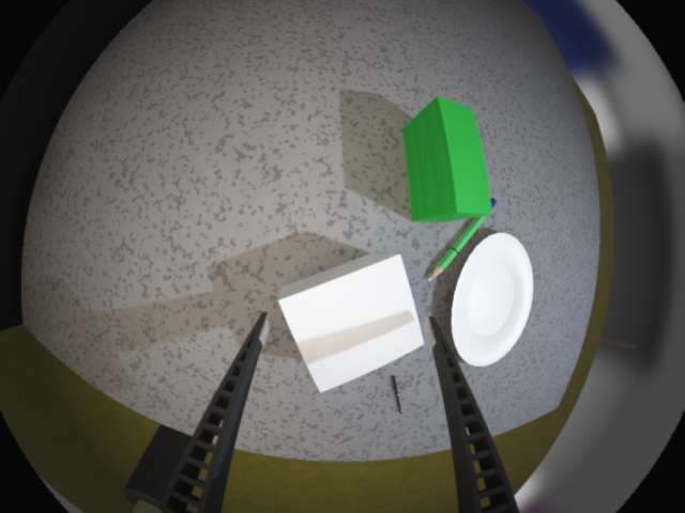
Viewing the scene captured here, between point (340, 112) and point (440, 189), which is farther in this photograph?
point (340, 112)

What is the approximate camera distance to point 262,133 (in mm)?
155

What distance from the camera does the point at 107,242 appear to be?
4.87 inches

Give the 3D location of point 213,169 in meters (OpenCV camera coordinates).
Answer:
(-0.096, -0.065, 0.147)

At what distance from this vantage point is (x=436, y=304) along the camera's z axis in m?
0.19

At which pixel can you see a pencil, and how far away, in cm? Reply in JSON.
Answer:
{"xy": [459, 244], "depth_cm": 18.9}

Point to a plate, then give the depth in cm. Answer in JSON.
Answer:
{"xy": [491, 299], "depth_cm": 20.8}

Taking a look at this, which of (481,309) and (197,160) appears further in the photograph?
(481,309)

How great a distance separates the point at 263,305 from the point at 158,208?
11.2cm

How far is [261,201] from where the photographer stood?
0.16 meters

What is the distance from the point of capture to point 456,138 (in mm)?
131

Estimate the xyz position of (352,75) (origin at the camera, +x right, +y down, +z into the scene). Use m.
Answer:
(0.009, -0.168, 0.170)

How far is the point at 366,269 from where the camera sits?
5.03 inches

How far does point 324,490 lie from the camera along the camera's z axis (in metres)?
0.85

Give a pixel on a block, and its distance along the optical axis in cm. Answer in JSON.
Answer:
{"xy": [352, 317], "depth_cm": 12.7}

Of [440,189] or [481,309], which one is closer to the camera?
[440,189]

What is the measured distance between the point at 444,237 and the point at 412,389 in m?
0.15

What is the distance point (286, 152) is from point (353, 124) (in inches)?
2.41

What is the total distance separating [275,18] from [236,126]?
0.15 metres

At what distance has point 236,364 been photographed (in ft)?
0.32
